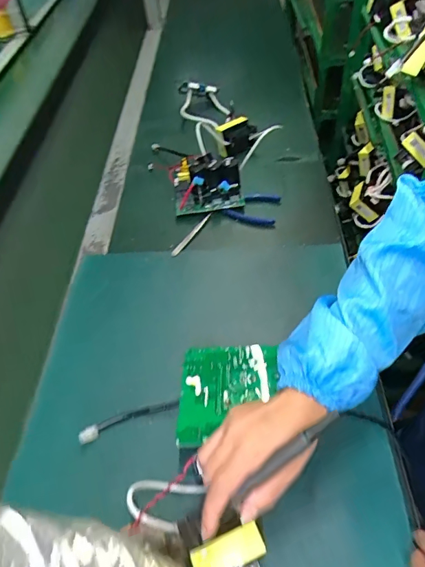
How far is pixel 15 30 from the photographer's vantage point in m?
1.23

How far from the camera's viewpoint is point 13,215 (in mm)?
1259

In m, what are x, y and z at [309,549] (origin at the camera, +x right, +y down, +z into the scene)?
(0.096, 0.261, 0.416)

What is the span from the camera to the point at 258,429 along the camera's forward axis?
1.167 ft

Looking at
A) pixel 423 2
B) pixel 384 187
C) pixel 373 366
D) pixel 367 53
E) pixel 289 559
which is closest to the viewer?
pixel 373 366

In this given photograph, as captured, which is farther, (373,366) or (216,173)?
(216,173)

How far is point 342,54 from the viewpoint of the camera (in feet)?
3.29

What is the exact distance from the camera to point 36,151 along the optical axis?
1137 millimetres

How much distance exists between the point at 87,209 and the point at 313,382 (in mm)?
1389

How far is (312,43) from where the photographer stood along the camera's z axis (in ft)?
3.60

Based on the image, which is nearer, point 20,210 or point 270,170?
point 270,170

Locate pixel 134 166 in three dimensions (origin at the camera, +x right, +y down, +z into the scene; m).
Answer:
(-0.152, -0.226, 0.823)

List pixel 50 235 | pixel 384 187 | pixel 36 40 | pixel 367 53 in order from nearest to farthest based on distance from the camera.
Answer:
pixel 384 187 < pixel 367 53 < pixel 36 40 < pixel 50 235

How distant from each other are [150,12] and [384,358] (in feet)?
4.06

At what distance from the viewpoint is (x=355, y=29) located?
0.90 metres

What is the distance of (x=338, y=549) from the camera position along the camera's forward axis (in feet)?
1.37

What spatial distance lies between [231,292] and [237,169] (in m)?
0.22

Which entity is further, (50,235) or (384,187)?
(50,235)

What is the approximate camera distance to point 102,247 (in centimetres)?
72.5

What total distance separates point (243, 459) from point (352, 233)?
2.631 ft

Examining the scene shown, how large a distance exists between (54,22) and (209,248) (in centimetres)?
111.4

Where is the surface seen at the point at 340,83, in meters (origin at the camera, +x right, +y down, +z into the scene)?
(0.311, -0.484, 1.028)

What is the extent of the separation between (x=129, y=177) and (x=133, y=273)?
0.779 ft
